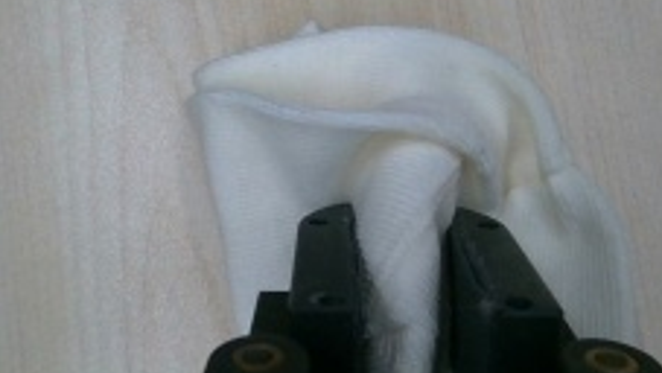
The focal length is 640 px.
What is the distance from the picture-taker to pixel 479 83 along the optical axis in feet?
0.323

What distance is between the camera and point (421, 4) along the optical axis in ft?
0.434

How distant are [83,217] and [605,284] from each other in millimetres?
101

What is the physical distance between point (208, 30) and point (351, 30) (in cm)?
4.5

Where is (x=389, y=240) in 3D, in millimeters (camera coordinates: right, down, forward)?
(8, 8, 91)

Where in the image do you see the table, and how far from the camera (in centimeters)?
(13, 80), 13.5 centimeters

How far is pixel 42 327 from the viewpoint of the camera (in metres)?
0.129

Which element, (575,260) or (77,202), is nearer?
(575,260)

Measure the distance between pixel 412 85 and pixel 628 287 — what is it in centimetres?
5.5

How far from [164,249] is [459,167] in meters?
0.065

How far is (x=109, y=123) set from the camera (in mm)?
133

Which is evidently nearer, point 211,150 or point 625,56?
point 211,150

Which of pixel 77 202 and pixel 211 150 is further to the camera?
pixel 77 202

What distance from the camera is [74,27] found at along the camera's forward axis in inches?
5.33

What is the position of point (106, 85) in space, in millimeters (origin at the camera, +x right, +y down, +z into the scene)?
(-47, -21, 134)

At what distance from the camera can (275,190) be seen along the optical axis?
9.9cm

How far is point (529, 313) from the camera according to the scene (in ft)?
0.233

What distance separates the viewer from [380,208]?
92 mm

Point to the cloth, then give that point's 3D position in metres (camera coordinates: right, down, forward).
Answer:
[403,152], at (0.011, -0.005, 0.093)
